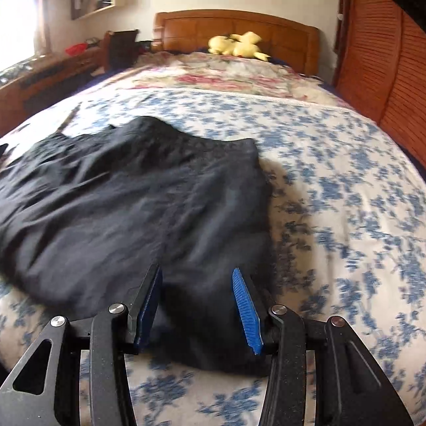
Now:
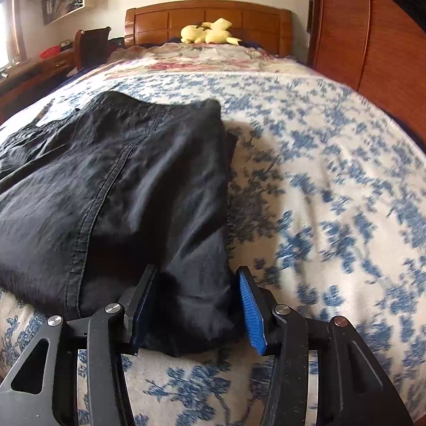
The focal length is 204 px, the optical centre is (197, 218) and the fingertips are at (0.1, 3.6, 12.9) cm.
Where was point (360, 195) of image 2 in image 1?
[372, 251]
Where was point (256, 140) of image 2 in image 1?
[288, 187]
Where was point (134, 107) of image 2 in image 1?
[175, 140]
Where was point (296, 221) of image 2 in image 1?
[318, 279]
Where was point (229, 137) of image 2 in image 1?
[267, 185]
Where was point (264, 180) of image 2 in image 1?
[293, 233]
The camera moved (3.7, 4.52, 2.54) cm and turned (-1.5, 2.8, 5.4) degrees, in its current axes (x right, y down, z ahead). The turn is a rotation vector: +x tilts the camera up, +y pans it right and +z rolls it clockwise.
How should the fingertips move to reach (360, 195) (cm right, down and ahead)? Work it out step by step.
Match in image 1: (372, 251)
Lens distortion: too large to triangulate
Depth ≈ 18.5 cm
Right of the camera ≈ 19.6 cm
Down from the camera ≈ -2.7 cm
From the fingertips = (right, down, depth) - fingertips = (19.6, -2.7, 18.5) - (0.1, 3.6, 12.9) = (19.5, -6.3, 5.6) cm
Is that point where the fingertips would close? no
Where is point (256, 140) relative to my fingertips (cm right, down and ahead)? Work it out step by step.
Match in image 1: (288, 187)
Lens distortion: too large to triangulate
Depth ≈ 27.1 cm
Right of the camera ≈ 8.6 cm
Down from the camera ≈ -11.3 cm
From the fingertips = (right, down, depth) - fingertips = (8.6, -11.3, 27.1) - (0.1, 3.6, 12.9) = (8.5, -14.9, 14.2) cm
Is that point where the fingertips would close? no
